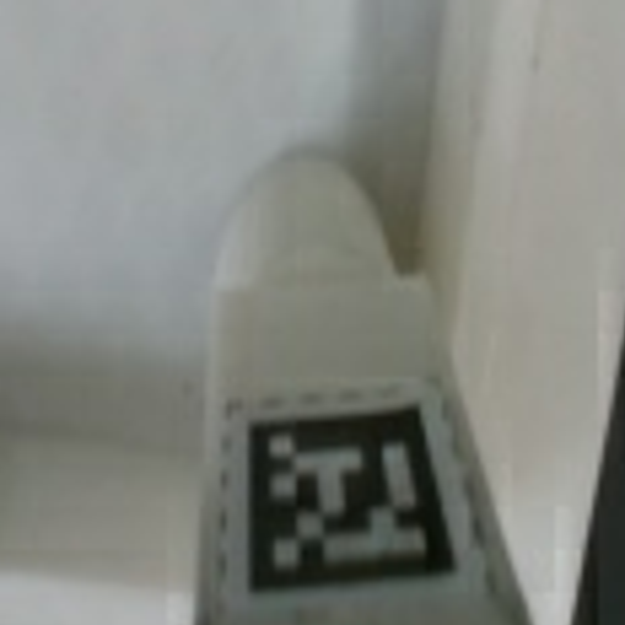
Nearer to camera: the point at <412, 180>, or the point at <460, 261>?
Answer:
the point at <460, 261>
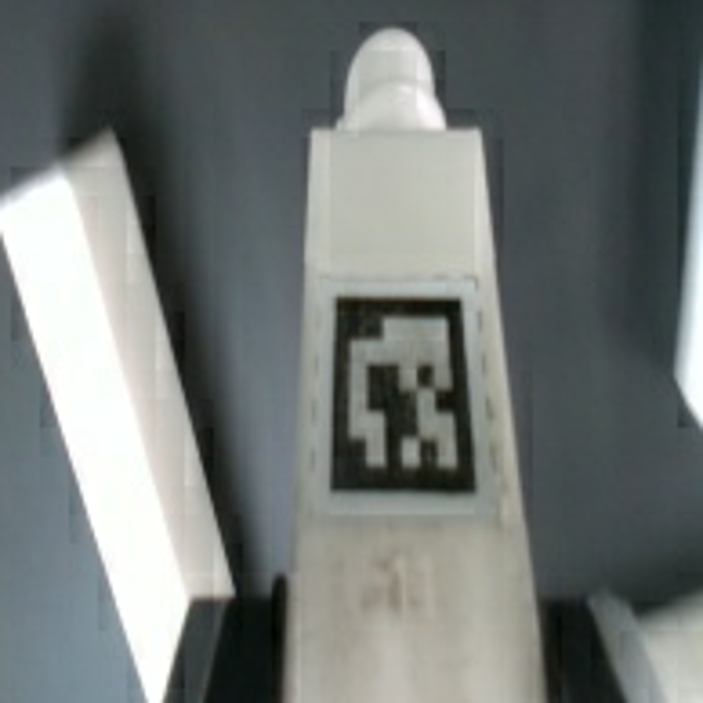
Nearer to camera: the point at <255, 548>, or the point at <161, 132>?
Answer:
the point at <161, 132>
